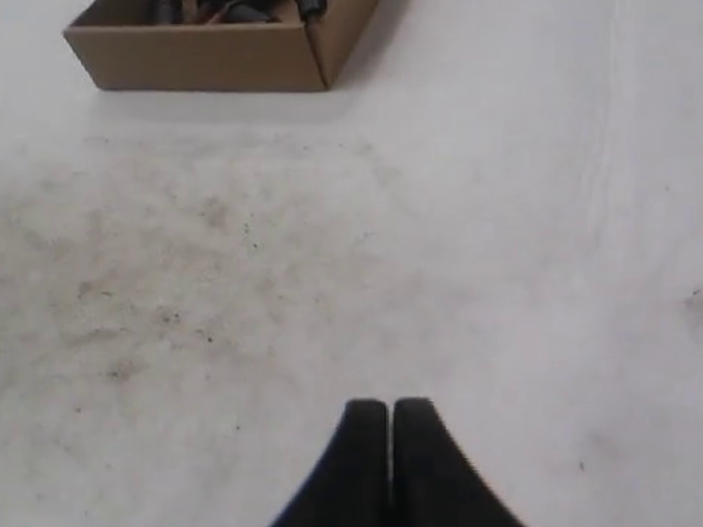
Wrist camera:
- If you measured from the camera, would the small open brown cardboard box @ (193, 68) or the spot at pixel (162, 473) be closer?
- It looks like the spot at pixel (162, 473) is nearer.
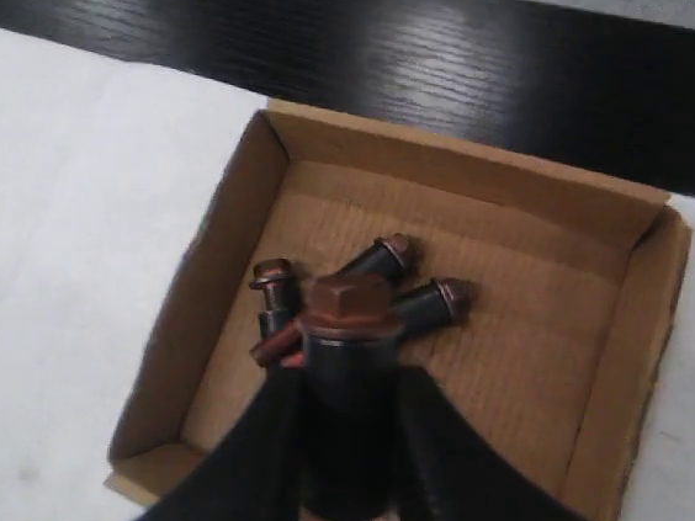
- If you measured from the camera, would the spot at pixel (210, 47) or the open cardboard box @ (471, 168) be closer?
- It looks like the open cardboard box @ (471, 168) is nearer.
